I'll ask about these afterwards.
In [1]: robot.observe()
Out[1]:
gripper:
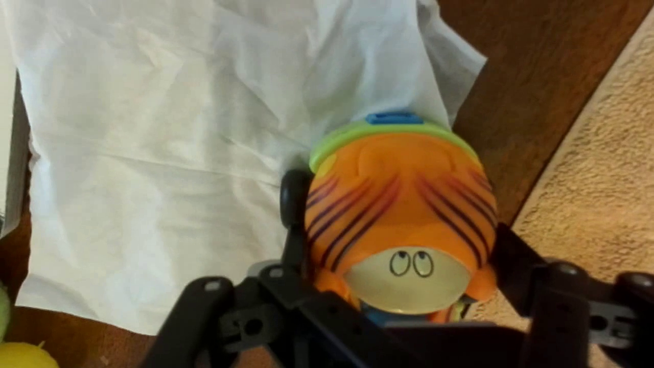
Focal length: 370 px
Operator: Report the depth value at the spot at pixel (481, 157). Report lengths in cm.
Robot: 17.6 centimetres
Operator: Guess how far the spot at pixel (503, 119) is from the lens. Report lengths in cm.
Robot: 17.0 centimetres
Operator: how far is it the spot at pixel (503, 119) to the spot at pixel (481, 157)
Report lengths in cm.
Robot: 1.9 centimetres
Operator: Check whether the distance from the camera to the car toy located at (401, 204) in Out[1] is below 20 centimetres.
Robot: Yep
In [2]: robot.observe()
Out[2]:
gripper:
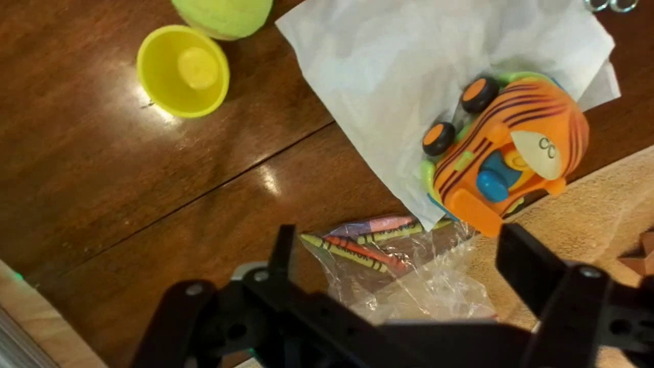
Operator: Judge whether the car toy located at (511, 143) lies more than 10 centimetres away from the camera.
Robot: Yep
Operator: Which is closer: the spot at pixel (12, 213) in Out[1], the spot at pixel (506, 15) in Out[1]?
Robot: The spot at pixel (506, 15) in Out[1]
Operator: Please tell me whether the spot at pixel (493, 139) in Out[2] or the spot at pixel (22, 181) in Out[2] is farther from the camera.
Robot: The spot at pixel (22, 181) in Out[2]
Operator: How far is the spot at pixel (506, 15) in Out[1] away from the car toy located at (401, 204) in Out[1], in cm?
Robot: 9.4 centimetres
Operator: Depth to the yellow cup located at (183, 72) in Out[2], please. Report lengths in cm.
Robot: 26.8 centimetres
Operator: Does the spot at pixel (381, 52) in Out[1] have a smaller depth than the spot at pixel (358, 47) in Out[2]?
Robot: Yep
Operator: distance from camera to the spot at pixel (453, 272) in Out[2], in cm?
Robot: 33.1 centimetres
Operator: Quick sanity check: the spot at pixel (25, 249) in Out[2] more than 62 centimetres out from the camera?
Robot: Nope
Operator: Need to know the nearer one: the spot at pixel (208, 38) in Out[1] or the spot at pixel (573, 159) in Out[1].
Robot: The spot at pixel (208, 38) in Out[1]
